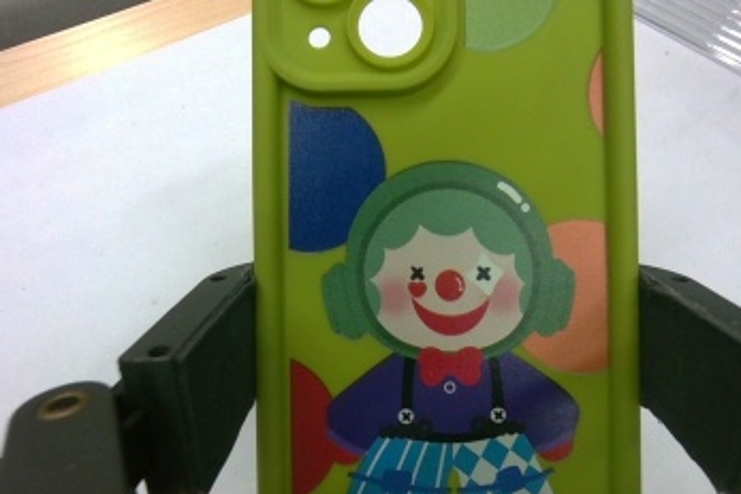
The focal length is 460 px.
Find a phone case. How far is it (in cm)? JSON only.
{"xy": [445, 182], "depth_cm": 7.9}
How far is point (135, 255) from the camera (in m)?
0.194
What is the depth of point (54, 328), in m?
0.176
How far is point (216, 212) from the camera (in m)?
0.206
